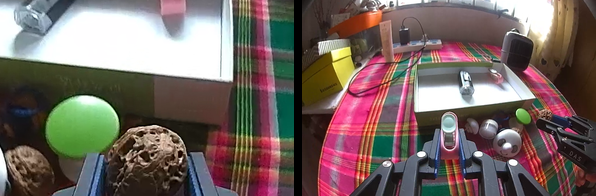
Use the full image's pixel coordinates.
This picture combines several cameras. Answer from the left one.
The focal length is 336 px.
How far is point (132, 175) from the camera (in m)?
0.101
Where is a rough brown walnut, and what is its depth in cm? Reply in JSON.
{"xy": [147, 168], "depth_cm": 10.2}
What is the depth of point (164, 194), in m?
0.102
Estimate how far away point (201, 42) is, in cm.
22.4
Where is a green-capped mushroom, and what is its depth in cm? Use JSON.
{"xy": [83, 127], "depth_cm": 14.6}
